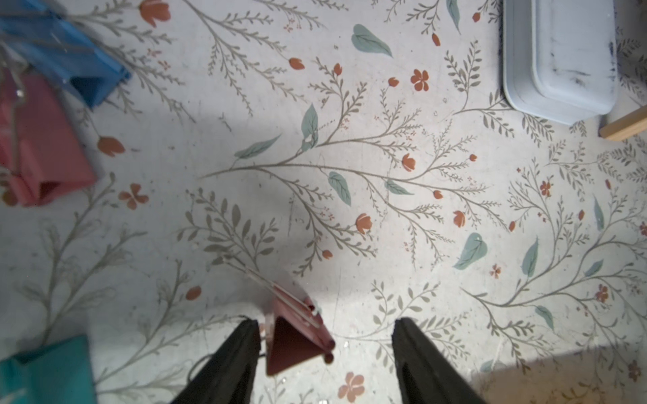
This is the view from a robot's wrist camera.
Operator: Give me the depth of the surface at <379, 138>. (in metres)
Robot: 0.155 metres
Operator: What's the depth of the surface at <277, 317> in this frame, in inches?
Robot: 4.5 inches
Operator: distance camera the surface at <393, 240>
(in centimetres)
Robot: 15.2 centimetres
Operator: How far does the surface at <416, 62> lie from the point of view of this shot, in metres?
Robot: 0.168 metres
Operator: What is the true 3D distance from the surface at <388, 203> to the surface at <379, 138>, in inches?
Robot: 1.6 inches
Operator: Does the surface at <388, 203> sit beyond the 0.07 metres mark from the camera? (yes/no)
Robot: yes
